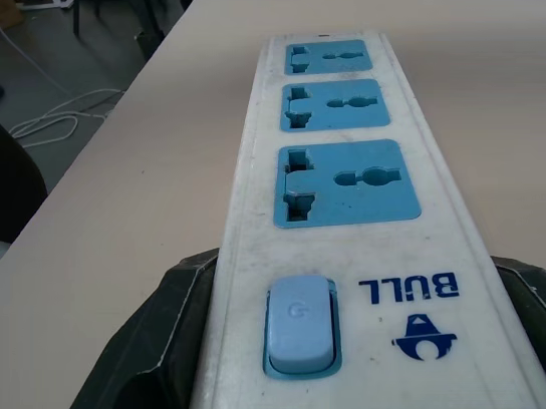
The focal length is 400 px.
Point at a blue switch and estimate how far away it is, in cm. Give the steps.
Pixel: (298, 324)
Edges: (302, 276), (302, 378)
Size in pixels = 378 - 276 = 102 px
Real size ≈ 1.7 cm
Depth = focal length × real size / size in pixels = 400 × 1.7 / 102 = 6.7 cm
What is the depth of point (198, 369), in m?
0.07
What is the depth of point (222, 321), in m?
0.07
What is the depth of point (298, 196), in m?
0.09
